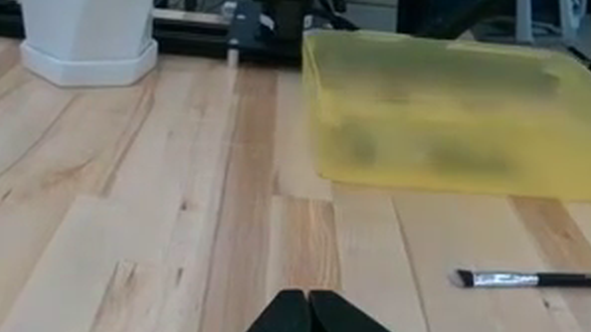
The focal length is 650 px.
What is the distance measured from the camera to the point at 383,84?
2.154 feet

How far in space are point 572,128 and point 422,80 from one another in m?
0.19

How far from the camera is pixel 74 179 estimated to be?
17.59 inches

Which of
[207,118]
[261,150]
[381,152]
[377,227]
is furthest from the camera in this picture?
[207,118]

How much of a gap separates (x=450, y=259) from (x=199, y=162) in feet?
0.66

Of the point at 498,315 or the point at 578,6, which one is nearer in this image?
the point at 498,315

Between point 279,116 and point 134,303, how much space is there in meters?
0.29

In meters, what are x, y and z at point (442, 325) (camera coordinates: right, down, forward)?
(0.080, 0.088, 0.355)

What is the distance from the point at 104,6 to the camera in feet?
1.89

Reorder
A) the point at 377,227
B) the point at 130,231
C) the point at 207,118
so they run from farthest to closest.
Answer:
the point at 207,118
the point at 377,227
the point at 130,231

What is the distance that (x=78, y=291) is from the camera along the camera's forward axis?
13.42 inches

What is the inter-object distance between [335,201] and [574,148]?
18.6 cm

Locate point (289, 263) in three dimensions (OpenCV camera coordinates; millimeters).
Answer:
(-4, 59, 389)

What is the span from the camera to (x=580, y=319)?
37.7 centimetres

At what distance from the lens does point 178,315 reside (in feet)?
1.10

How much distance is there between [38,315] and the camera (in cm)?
32.0

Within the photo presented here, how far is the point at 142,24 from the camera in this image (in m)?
0.61

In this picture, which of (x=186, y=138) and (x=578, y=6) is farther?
(x=578, y=6)

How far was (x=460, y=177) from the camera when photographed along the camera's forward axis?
49.9 centimetres

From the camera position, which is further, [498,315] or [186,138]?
[186,138]

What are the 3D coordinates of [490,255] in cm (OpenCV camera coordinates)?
(12.7, 5.9, 42.7)

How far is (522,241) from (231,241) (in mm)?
200

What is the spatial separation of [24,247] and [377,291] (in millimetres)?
209
